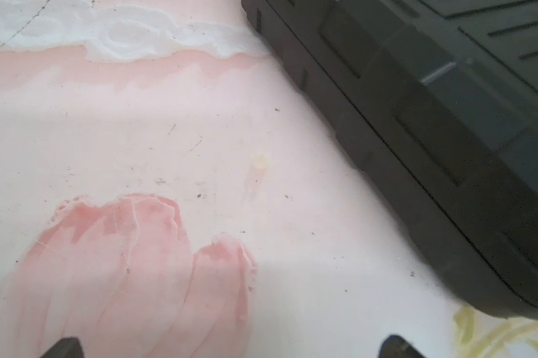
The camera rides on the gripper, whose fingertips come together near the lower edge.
1. What is the separation between the fingertips and the black tool case at pixel (x=501, y=88)?
I'd put it at 13.8 cm.
